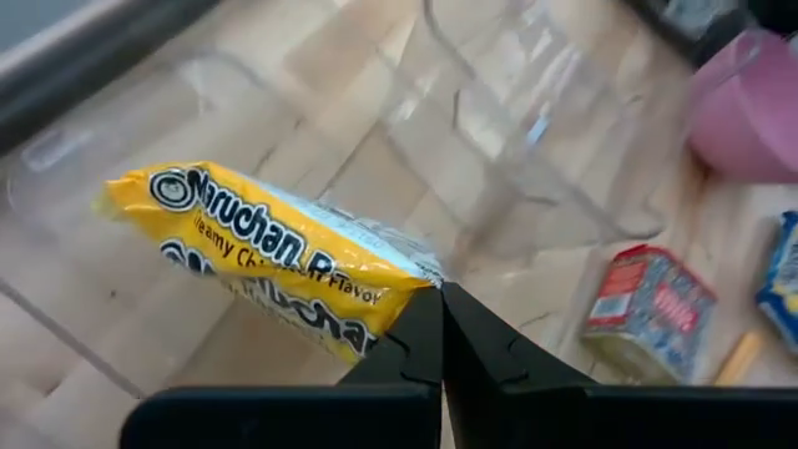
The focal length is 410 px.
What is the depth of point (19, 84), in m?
0.196
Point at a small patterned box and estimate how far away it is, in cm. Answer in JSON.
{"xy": [646, 324], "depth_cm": 26.2}
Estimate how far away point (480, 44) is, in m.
0.340
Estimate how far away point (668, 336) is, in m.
0.266
